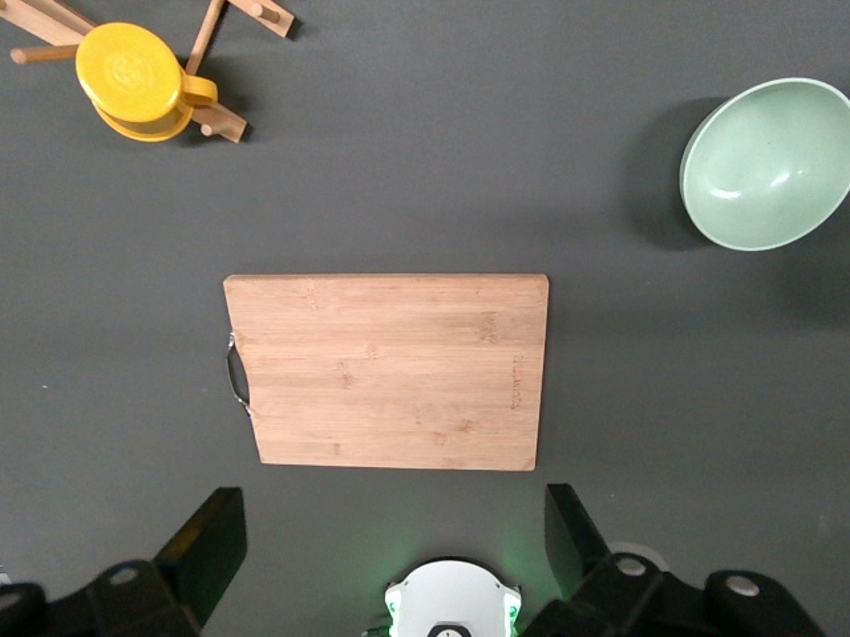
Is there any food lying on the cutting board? No, the cutting board is empty.
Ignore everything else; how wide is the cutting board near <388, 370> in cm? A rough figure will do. 33 cm
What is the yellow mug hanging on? A wooden rack with pegs.
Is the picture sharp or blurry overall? Mostly sharp.
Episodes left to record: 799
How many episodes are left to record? There are 799 episodes left to record.
